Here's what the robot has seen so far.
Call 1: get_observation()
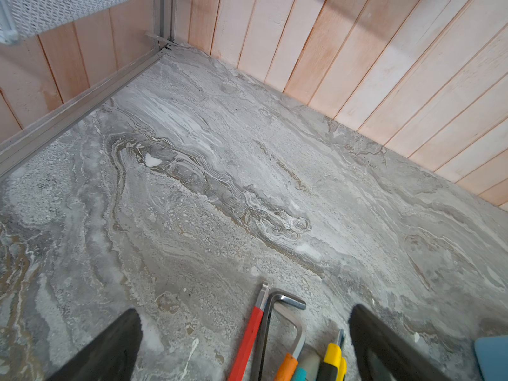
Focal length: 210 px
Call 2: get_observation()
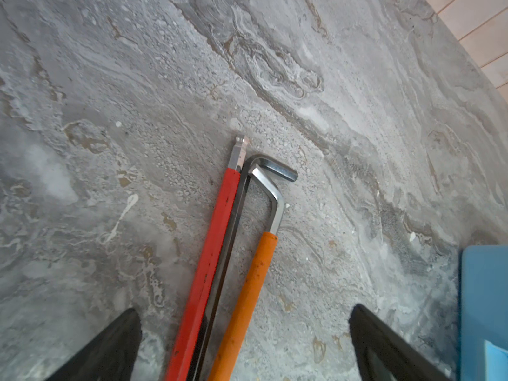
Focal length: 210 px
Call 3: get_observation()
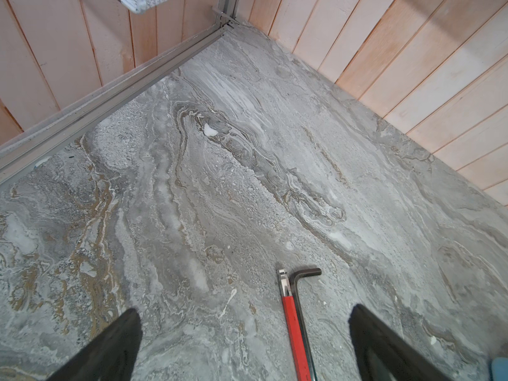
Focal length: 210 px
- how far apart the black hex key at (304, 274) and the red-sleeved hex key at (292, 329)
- Roughly 5.6 cm.
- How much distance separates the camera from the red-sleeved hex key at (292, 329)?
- Roughly 21.5 cm.
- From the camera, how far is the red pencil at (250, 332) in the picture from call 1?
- Depth: 19.8 cm.
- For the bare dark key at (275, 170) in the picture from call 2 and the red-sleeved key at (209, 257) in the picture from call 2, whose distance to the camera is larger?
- Looks like the bare dark key.
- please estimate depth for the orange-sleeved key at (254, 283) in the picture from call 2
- Roughly 13.5 cm.
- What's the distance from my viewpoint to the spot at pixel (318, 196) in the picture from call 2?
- Looks like 18.7 cm.
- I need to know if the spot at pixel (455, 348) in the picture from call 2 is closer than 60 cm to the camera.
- yep
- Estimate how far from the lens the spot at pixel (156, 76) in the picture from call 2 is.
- The spot at pixel (156, 76) in the picture from call 2 sits about 14.3 cm away.
